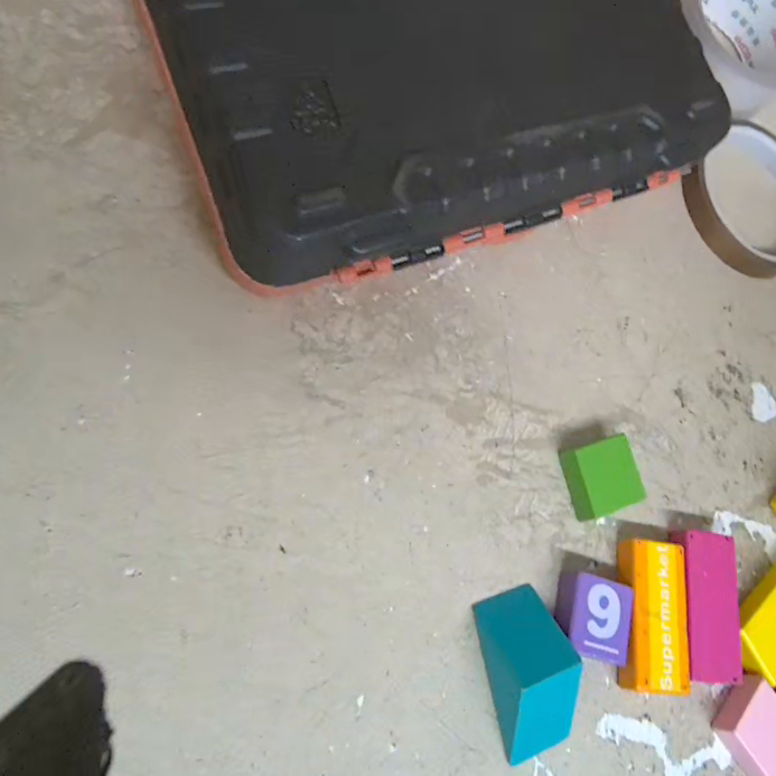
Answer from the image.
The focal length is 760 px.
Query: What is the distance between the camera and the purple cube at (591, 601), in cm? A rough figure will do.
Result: 32cm or so.
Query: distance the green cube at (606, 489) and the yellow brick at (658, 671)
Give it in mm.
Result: Looks like 73mm.
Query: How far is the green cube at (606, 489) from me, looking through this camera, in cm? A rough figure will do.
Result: The camera is 34cm from the green cube at (606, 489).
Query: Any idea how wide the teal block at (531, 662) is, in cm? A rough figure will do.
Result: It's about 4cm across.
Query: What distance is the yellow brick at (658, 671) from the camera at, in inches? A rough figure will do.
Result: 13in, roughly.
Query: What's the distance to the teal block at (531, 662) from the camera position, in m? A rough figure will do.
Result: Roughly 0.29m.
